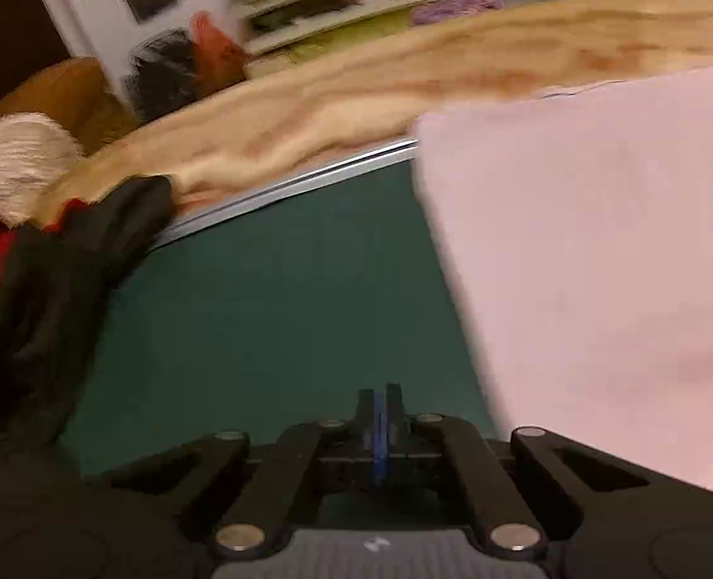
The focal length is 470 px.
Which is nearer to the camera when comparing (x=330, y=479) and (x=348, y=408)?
(x=330, y=479)

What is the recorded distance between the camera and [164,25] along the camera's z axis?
1490 millimetres

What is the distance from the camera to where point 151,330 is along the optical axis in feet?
0.74

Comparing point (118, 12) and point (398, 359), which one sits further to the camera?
point (118, 12)

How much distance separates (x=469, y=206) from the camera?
0.21 m

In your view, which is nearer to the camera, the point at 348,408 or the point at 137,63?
the point at 348,408

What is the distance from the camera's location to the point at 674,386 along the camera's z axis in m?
0.13

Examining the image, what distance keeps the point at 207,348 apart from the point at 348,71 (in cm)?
32.3

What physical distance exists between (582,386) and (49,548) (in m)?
0.15

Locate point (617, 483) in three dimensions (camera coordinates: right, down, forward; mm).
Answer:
(47, 36, 70)

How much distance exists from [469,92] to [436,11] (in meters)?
0.96

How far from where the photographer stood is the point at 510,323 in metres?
0.16

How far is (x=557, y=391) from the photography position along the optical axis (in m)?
0.14

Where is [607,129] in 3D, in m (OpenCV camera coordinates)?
(0.136, -0.087, 0.219)

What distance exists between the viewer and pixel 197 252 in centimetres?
25.5

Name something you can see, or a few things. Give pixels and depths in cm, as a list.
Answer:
- black garment (52, 302): 22.1 cm
- green mat (273, 302): 20.9 cm
- pale pink garment (659, 290): 15.0 cm
- marble-patterned tabletop (438, 56): 38.9 cm

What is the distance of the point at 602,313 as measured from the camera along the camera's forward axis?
0.15 m

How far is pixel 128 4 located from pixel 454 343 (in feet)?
6.21
